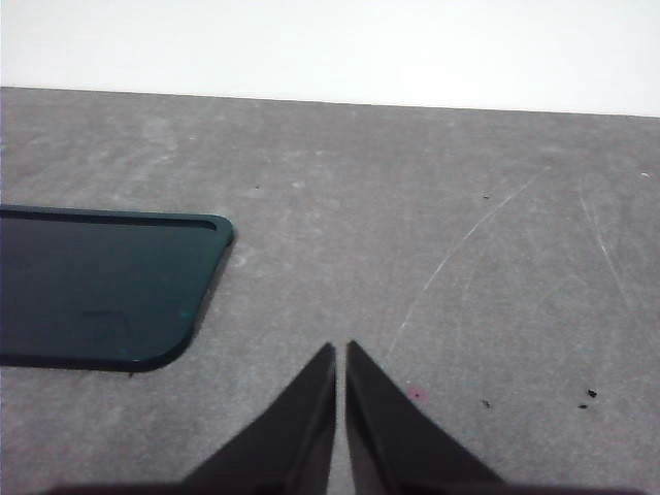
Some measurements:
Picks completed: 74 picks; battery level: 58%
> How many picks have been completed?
74 picks
> what is distance of the black tray at pixel 93,284 to the camera
About 0.317m
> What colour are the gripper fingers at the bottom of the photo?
Black or very dark grey
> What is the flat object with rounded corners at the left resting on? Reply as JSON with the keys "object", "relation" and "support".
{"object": "tray", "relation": "on", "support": "table"}
> Out of the surface at 541,263 and the surface at 509,212, which is closer in?
The surface at 541,263
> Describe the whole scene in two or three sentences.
A worn grey surface with scratches and small marks fills most of the view, with a pale background behind it. A dark tray lies at the left, partly cut off by the edge of the photo. Two dark gripper fingers reach in from the bottom.
